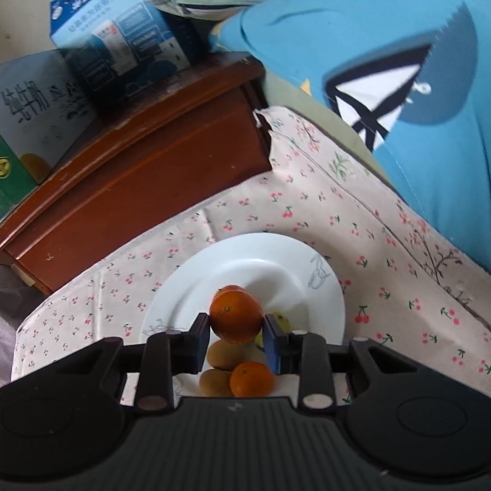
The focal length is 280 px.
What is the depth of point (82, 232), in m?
0.370
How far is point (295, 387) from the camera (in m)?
0.191
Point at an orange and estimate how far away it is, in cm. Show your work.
Position in the image: (236, 319)
Endpoints: (223, 340), (248, 292)
Apparent size = sqrt((248 - 223)^2 + (340 - 292)^2) = 54 px
Physical size: about 2.9 cm
Distance from the camera = focal length * physical size / apparent size = 280 * 2.9 / 54 = 15.0 cm
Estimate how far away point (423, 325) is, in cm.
18.3
